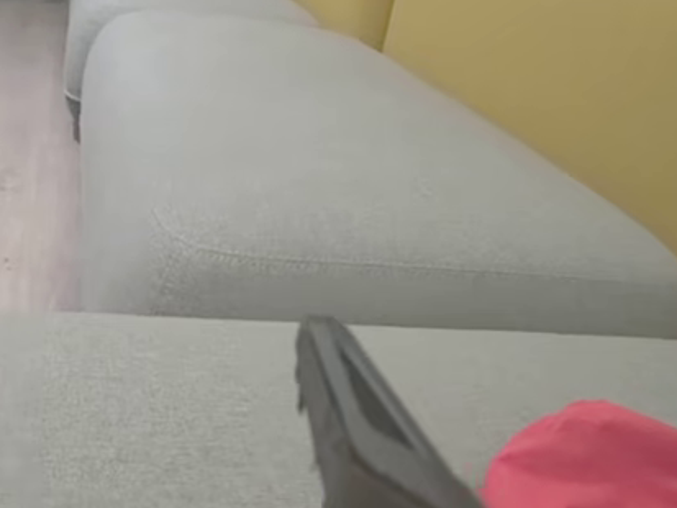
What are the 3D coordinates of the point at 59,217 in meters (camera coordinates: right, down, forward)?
(-0.527, -0.074, 1.466)

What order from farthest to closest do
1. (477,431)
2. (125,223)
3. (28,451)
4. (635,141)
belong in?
(635,141)
(125,223)
(477,431)
(28,451)

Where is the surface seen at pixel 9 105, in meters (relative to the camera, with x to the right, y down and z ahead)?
(-0.876, -0.407, 2.032)

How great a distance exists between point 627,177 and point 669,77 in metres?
0.119

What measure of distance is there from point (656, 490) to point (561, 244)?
17.81 inches

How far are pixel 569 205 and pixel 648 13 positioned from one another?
0.982 ft

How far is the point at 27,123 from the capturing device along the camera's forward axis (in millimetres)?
1909

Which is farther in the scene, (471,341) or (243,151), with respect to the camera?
(243,151)

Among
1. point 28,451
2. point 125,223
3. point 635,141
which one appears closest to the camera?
point 28,451

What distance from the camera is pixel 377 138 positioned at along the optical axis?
3.144 ft

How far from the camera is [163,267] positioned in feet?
2.256

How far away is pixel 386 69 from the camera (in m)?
1.370

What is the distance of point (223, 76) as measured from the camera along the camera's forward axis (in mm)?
1117

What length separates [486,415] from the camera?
44.3cm

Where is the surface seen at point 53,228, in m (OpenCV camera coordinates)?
(-0.524, -0.050, 1.419)

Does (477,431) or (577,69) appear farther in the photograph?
(577,69)

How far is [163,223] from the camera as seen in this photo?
0.715m

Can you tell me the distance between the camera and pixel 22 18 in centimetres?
308.2

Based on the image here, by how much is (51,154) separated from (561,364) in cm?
147.6

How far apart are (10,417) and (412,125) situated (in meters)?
0.769

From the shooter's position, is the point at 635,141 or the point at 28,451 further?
the point at 635,141

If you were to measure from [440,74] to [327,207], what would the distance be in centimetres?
81.7

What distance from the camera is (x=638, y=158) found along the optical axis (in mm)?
1027
